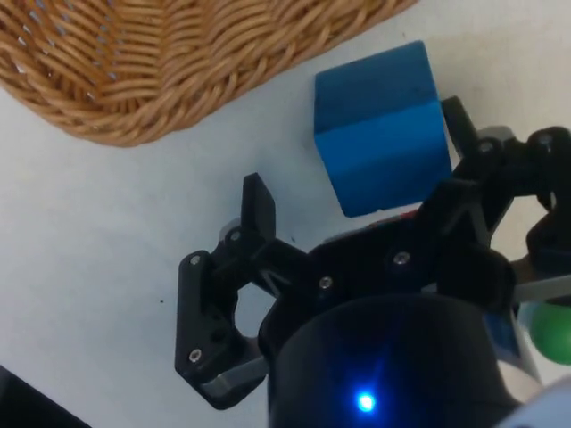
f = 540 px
Query: Is the width of the cube located at (383, 127) above 2cm? Yes or no?
Result: Yes.
Query: How far is the ball located at (549, 329) from the cube located at (383, 127)? [centimeters] Roughly is fine.
Result: roughly 20cm
Query: Which lies at a shorter distance from the camera: the ball located at (549, 329) or the cube located at (383, 127)?
Result: The cube, I think.
